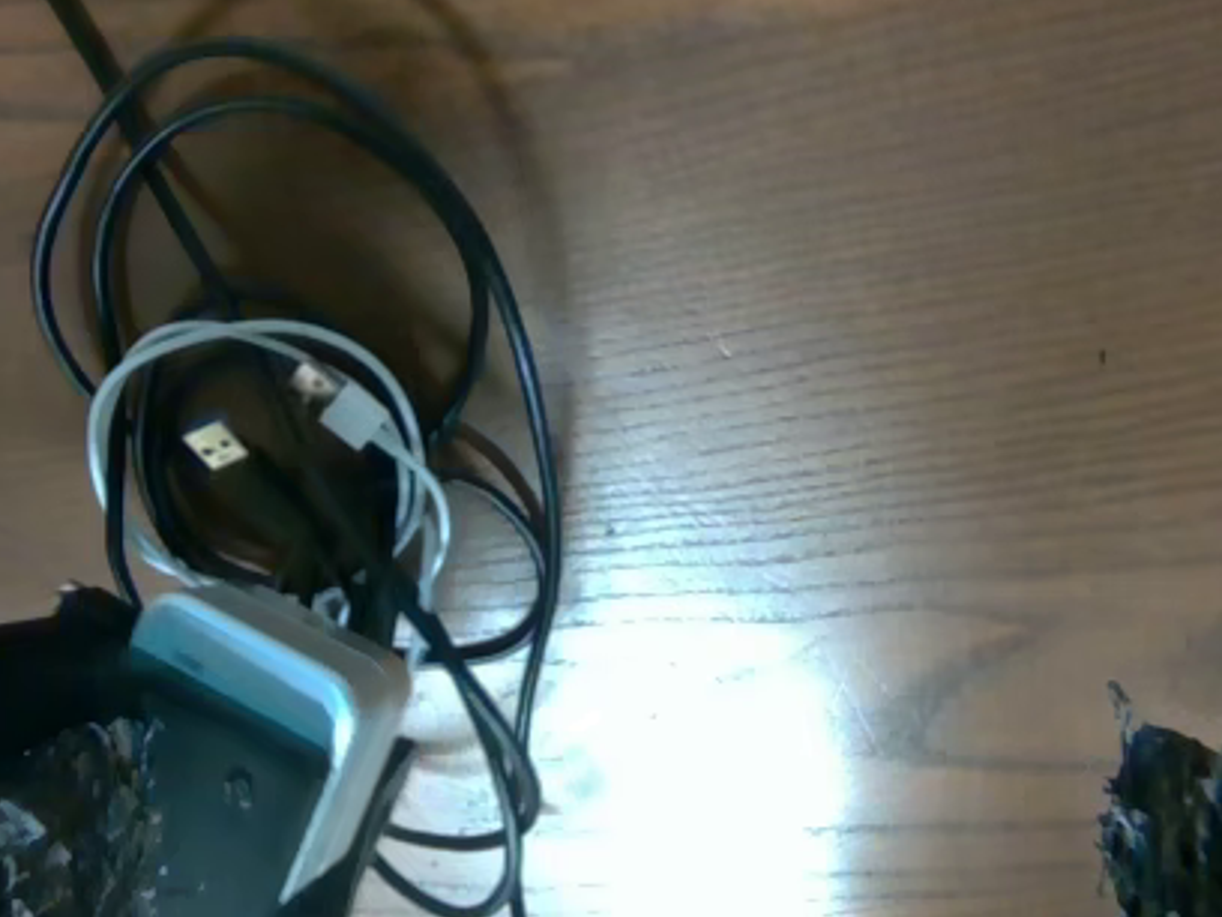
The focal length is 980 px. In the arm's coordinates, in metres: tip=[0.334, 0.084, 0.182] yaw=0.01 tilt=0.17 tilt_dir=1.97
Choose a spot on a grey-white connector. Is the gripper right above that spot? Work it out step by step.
Grey-white connector: pixel (214, 445)
Spot straight below the gripper: (648, 414)
Offset right in the picture ≈ -0.130 m
Offset up in the picture ≈ -0.012 m
Picture right, in the arm's axes = (cos(yaw), sin(yaw)) = (cos(0.01), sin(0.01)) = (1.000, 0.010)
Picture up, in the arm's axes = (-sin(yaw), cos(yaw)) = (-0.010, 1.000)
Move = offset right * picture right + offset up * picture up = -0.130 * (1.000, 0.010) + (-0.012) * (-0.010, 1.000) = (-0.130, -0.013) m
Goal = tip + move = (0.334, 0.084) + (-0.130, -0.013) = (0.204, 0.071) m
Length of the move = sqrt((-0.130)^2 + (-0.013)^2) = 0.131 m
Lined up (within 0.02 m)? 0.131 >= 0.02, so no
